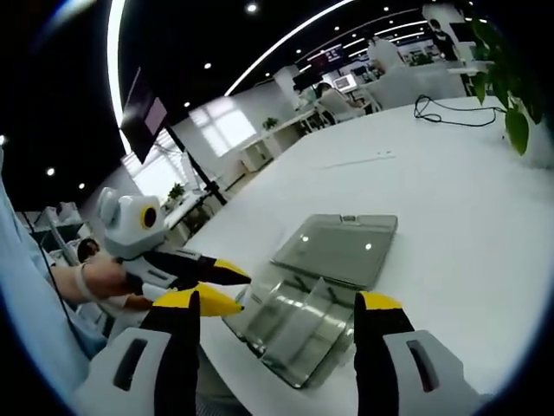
Tell me the distance from the viewpoint to pixel (338, 233). Answer in meters. No need to be exact.
roughly 0.3 metres
Is pixel (276, 153) more remote from the camera than pixel (321, 74)? Return a boolean.
true
Depth estimate for pixel (199, 107), please. Answer in meters. No need to be exact.
roughly 4.3 metres
How far from pixel (278, 126) is pixel (426, 206)? Answer in meters. No need to be exact.
roughly 4.0 metres
